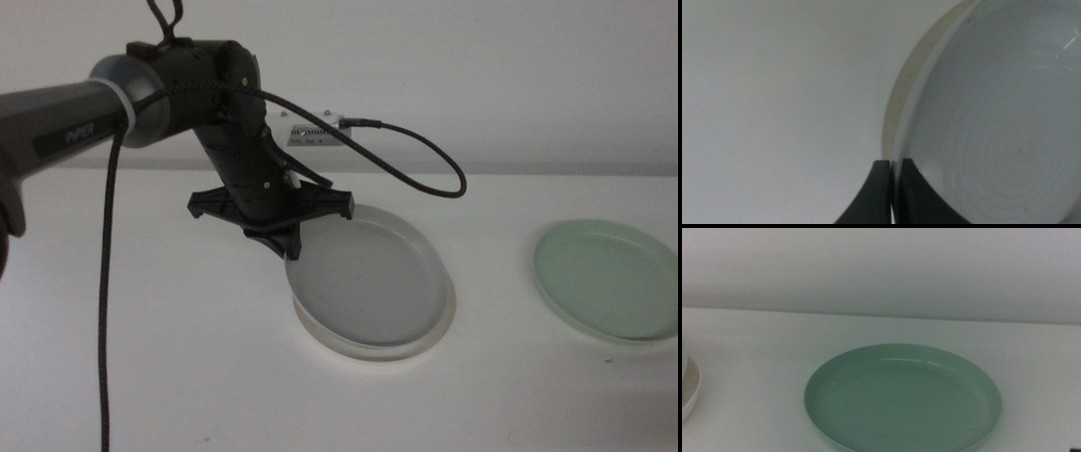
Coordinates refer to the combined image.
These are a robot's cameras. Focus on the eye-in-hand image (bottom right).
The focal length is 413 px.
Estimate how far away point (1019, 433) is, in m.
0.39
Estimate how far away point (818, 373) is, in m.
0.43
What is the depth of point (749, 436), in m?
0.37
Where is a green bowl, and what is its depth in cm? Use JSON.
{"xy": [904, 404], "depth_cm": 41.4}
